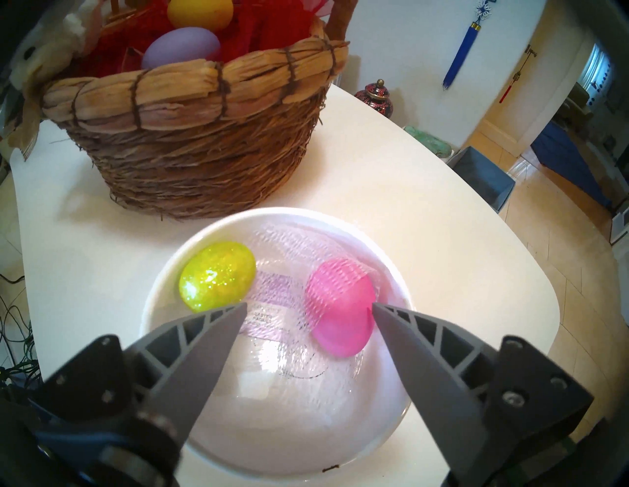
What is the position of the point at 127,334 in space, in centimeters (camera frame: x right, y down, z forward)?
(-12.2, 6.3, 14.3)

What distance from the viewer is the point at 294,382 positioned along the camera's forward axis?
5.31 inches

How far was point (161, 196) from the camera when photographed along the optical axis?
6.34 inches

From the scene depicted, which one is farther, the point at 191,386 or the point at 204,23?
the point at 204,23

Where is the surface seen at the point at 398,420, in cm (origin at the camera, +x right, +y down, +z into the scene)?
(4.0, 8.1, 9.7)

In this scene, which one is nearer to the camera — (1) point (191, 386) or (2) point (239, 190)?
(1) point (191, 386)

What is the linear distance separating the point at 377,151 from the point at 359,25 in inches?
49.97

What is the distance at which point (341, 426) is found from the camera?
111 mm

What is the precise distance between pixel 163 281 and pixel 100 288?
3.63 inches

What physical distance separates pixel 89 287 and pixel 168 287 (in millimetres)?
100

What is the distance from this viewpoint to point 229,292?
119 millimetres

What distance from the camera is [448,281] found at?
201 mm

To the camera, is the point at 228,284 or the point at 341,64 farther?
the point at 341,64

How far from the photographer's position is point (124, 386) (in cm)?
5.2

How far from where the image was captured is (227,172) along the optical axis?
0.15m

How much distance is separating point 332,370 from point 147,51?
229 mm

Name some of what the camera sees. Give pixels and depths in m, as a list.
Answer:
- orange egg (201,13): 0.135 m
- white bowl (152,306): 0.107 m
- pink easter egg (340,306): 0.122 m
- purple egg (180,46): 0.119 m
- glittery yellow-green egg (217,286): 0.118 m

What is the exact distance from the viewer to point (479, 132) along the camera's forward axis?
2.03 metres
